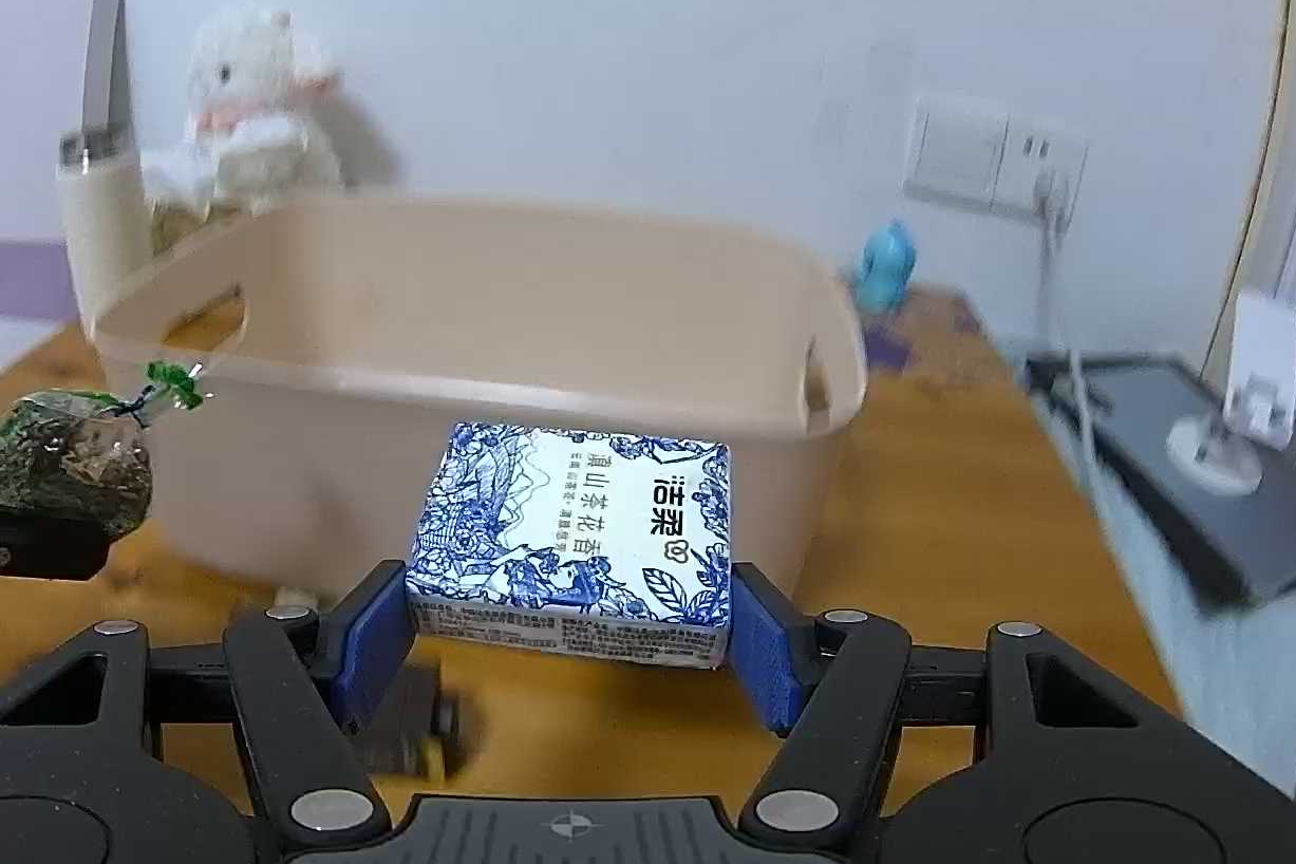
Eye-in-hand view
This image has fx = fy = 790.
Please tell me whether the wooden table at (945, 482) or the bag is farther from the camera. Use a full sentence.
In terms of distance to the camera, between the wooden table and the bag the larger belongs to the wooden table.
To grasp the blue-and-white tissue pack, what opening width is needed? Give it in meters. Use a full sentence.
The blue-and-white tissue pack measures 0.055 m across.
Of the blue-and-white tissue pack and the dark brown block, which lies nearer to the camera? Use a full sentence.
Comparing how far the blue-and-white tissue pack and the dark brown block are from the camera, the nearer is the blue-and-white tissue pack.
